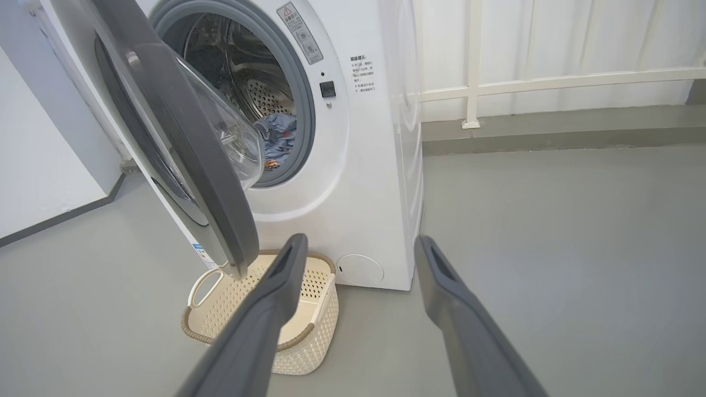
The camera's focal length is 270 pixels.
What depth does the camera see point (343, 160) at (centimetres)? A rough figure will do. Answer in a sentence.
In this image, the depth of point (343, 160) is roughly 45 centimetres.
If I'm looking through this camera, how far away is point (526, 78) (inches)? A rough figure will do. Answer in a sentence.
Looking through the camera, point (526, 78) is about 40 inches away.
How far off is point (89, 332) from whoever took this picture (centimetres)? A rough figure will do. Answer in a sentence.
From the viewpoint of this photo, point (89, 332) is 67 centimetres away.
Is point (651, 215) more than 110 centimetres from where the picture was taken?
nope
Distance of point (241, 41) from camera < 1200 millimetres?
yep
